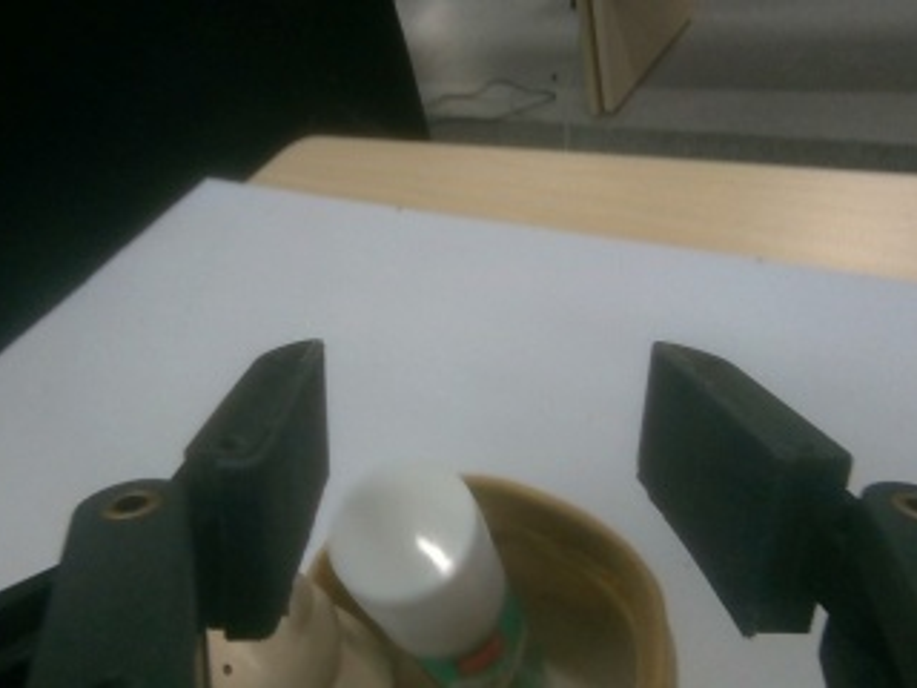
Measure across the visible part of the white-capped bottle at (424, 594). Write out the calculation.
True size ≈ 2.2 cm
Endpoints: (376, 619), (497, 559)
Apparent size = √((497 - 376)² + (619 - 559)²) = 135 px
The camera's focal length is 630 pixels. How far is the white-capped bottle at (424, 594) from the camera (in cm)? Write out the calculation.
Distance = focal length × true size / apparent size = 630 × 2.2 / 135 = 10.3 cm
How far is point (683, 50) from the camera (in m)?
1.860
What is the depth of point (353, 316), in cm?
31.8
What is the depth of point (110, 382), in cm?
33.9
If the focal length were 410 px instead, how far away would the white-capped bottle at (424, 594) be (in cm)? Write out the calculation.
Distance = focal length × true size / apparent size = 410 × 2.2 / 135 = 6.7 cm
